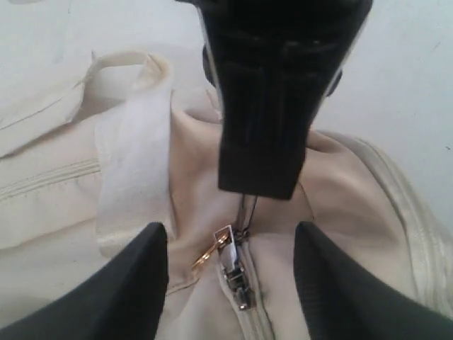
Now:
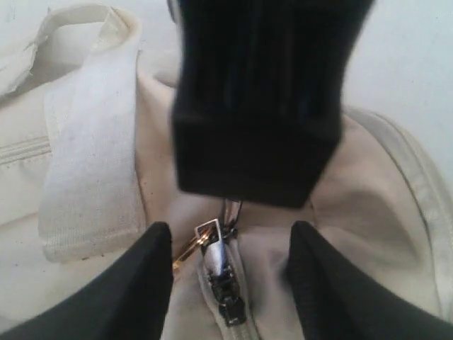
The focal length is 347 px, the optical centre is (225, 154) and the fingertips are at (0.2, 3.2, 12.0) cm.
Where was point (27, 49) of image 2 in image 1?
[76, 87]
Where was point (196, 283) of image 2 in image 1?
[215, 277]
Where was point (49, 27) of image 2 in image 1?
[95, 69]
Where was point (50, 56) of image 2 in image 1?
[95, 91]
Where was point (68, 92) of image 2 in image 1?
[114, 123]
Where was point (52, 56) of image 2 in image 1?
[96, 91]
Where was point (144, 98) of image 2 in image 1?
[177, 128]
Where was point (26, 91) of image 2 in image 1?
[78, 121]
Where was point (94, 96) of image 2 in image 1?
[136, 126]
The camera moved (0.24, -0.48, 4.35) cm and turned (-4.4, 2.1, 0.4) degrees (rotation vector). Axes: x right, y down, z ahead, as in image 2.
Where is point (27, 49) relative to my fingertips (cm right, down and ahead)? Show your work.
Same point in image 1: (76, 87)
Lens distortion: small
Without the rotation = (76, 87) rotated by (4.4, -2.1, -0.4) degrees = (57, 59)
Disparity in x = 57 - 27 = 30 px
Pixels from centre = 57 - 225 = -168 px
Depth = (focal length * move right - pixels from centre * move ahead) / disparity = (347 * 0.24 - (-168) * 4.35) / 30 = (83.28 - (-730.8)) / 30 = 814.08 / 30 = 27.1 cm
Right of the camera ~ -15.3 cm
Down from the camera ~ -8.1 cm
Offset = (right, down, depth) - fingertips = (-15.3, -8.1, 27.1) - (0.2, 3.2, 12.0) = (-15.5, -11.3, 15.1) cm
Between the fingers? no
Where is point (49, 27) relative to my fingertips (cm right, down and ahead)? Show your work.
Same point in image 1: (95, 69)
Lens distortion: small
Without the rotation = (95, 69) rotated by (4.4, -2.1, -0.4) degrees = (76, 40)
Disparity in x = 76 - 49 = 27 px
Pixels from centre = 76 - 225 = -149 px
Depth = (focal length * move right - pixels from centre * move ahead) / disparity = (347 * 0.24 - (-149) * 4.35) / 27 = (83.28 - (-648.15)) / 27 = 731.43 / 27 = 27.1 cm
Right of the camera ~ -13.6 cm
Down from the camera ~ -9.7 cm
Offset = (right, down, depth) - fingertips = (-13.6, -9.7, 27.1) - (0.2, 3.2, 12.0) = (-13.8, -12.9, 15.1) cm
Between the fingers? no
